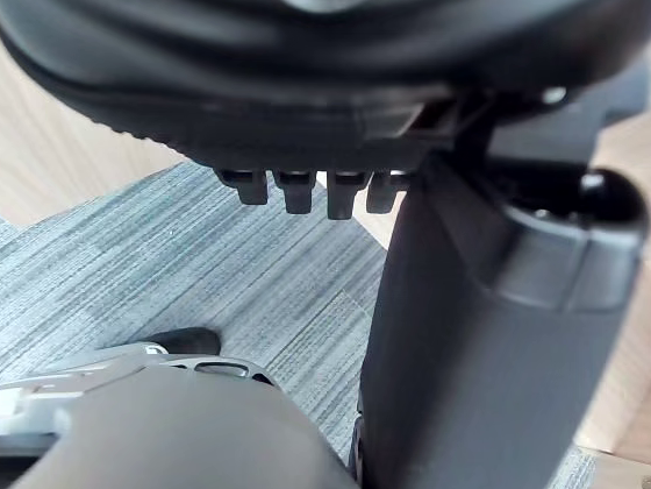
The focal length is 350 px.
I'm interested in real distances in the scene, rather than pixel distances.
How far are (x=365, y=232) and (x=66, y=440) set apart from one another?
60.9cm

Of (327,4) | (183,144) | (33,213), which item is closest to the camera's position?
(327,4)

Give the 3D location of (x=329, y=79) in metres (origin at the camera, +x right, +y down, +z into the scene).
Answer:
(0.001, -0.020, 0.043)

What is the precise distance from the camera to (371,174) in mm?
104

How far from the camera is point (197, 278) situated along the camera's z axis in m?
0.57

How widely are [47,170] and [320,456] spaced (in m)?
0.50

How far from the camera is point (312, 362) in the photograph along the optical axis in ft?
1.90

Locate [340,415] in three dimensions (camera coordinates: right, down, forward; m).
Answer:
(0.024, 0.282, 0.569)

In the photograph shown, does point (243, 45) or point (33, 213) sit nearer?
point (243, 45)

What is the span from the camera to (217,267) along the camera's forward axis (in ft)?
1.93

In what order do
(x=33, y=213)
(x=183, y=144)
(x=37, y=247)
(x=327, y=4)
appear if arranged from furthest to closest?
(x=37, y=247)
(x=33, y=213)
(x=183, y=144)
(x=327, y=4)

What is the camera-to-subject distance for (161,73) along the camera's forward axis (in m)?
0.04

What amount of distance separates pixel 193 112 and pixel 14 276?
2.151 feet

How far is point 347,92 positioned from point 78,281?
2.070 ft

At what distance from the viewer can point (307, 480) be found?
0.191 feet

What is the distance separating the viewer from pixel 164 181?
1.979 feet

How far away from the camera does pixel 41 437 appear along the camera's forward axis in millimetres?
89

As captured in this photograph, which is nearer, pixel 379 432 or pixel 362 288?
pixel 379 432

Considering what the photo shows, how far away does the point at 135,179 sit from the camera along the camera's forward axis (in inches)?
21.02

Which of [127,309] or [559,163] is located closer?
[559,163]

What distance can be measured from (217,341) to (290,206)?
1.509 ft

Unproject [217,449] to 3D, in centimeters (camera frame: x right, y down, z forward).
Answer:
(-2.0, 3.8, 6.4)
